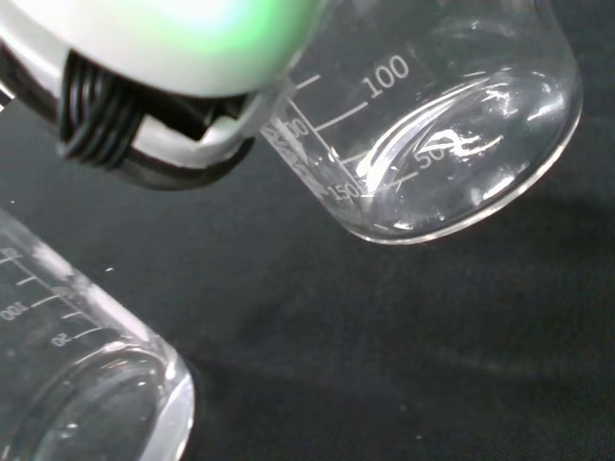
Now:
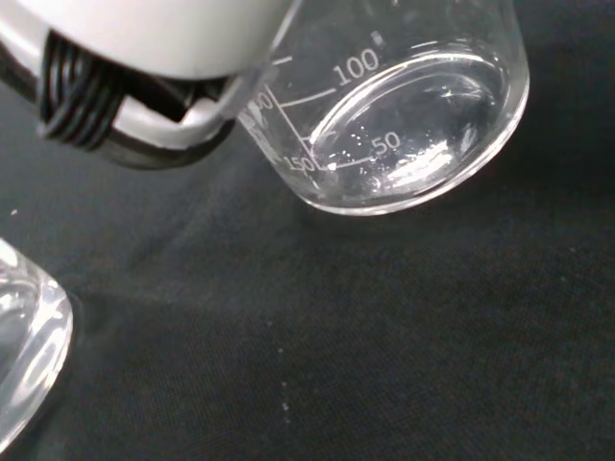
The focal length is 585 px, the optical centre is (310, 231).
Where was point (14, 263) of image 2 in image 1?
[147, 337]
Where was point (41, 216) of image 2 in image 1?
[140, 276]
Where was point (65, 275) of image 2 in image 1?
[177, 340]
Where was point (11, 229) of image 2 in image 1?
[110, 285]
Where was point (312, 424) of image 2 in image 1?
out of view
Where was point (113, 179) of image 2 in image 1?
[210, 241]
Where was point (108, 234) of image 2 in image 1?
[213, 299]
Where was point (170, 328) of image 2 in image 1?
[296, 403]
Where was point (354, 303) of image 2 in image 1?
[489, 389]
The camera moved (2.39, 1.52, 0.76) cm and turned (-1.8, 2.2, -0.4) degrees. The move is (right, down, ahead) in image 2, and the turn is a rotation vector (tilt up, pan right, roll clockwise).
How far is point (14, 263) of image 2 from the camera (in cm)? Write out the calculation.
Same point in image 1: (147, 337)
Lens distortion: small
With the camera's turn undone = (147, 337) rotated by (1.8, -2.2, 0.4) degrees = (123, 318)
Shift in x = 123 - 14 = 109 px
Pixels from centre = 123 - 310 = -187 px
Depth = (focal length · move right - pixels from centre · move ahead) / shift = (585 · 2.39 - (-187) · 0.76) / 109 = (1398.15 - (-142.12)) / 109 = 1540.27 / 109 = 14.1 cm
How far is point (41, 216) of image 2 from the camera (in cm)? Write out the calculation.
Same point in image 1: (140, 276)
Lens distortion: small
With the camera's turn undone = (140, 276) rotated by (1.8, -2.2, 0.4) degrees = (115, 257)
Shift in x = 115 - 41 = 74 px
Pixels from centre = 115 - 310 = -195 px
Depth = (focal length · move right - pixels from centre · move ahead) / shift = (585 · 2.39 - (-195) · 0.76) / 74 = (1398.15 - (-148.2)) / 74 = 1546.35 / 74 = 20.9 cm
